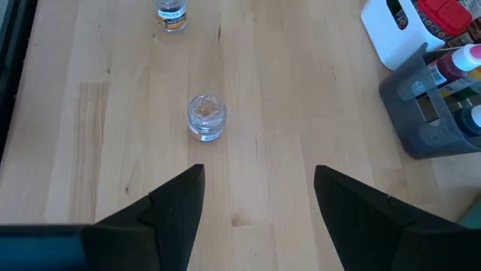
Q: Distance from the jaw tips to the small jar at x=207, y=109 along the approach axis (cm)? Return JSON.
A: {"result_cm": 14.2}
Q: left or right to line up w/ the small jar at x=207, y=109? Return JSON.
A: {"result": "left"}
